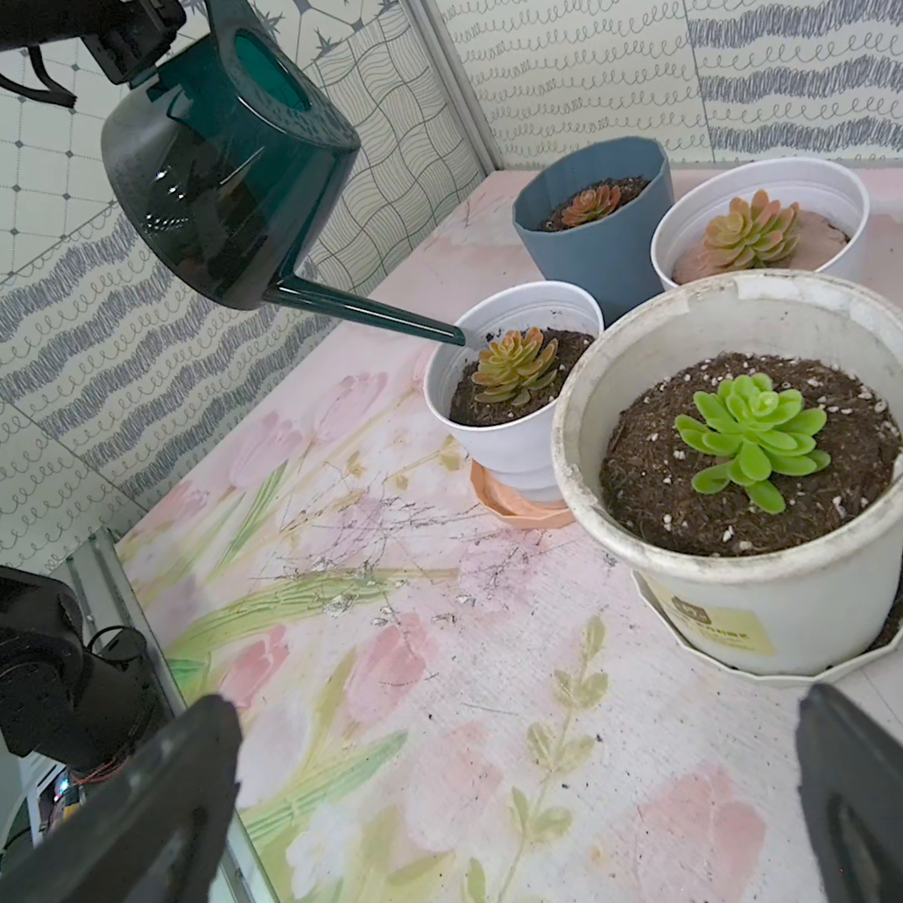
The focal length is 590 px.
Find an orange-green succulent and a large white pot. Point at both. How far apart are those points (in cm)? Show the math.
Orange-green succulent: pixel (519, 360), depth ≈ 39.8 cm
Large white pot: pixel (793, 608), depth ≈ 24.1 cm
Gap in the image plane ≈ 14.9 cm
Depth gap = 39.8 - 24.1 = 15.7 cm
Total distance = sqrt(gap in the image plane^2 + depth gap^2) = sqrt(14.9^2 + 15.7^2) = 21.6 cm
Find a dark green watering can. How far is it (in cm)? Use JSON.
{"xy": [228, 141], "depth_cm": 38.3}
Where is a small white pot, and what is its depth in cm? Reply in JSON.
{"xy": [554, 305], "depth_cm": 43.9}
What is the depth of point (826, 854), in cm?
8.5
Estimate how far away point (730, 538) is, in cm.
26.0
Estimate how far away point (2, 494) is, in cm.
63.7
